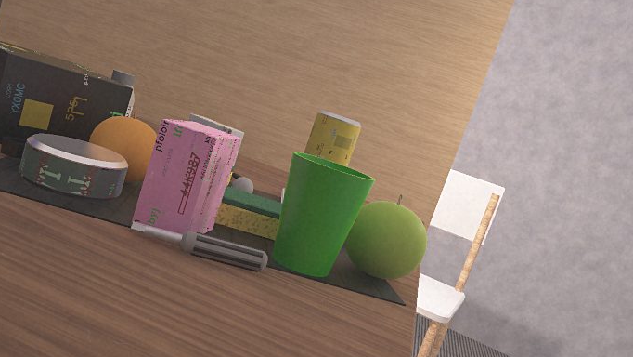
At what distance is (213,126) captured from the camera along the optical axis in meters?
0.793

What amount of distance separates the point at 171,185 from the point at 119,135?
0.136 metres

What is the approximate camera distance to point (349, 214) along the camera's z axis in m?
0.453

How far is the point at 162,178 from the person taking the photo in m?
0.421

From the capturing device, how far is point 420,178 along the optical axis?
1.081 meters

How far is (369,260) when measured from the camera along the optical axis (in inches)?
19.69

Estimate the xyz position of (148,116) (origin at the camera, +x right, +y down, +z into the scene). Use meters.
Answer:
(-0.364, -0.134, 1.190)

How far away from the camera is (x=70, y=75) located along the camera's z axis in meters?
0.565

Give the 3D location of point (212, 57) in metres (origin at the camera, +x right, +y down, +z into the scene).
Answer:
(-0.219, -0.253, 1.155)

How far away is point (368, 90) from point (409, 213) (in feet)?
2.018

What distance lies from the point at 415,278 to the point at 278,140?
23.86 inches

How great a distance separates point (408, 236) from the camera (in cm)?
49.6

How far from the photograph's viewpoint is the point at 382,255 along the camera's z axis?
49.4 cm

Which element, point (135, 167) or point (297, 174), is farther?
point (135, 167)

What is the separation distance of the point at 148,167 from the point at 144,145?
11.9 centimetres

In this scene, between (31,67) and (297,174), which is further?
(31,67)

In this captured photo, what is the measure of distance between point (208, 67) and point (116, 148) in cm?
67.1

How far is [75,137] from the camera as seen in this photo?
1.928 feet

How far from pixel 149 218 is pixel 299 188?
4.73 inches

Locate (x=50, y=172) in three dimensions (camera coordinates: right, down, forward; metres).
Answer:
(-0.213, -0.005, 0.433)
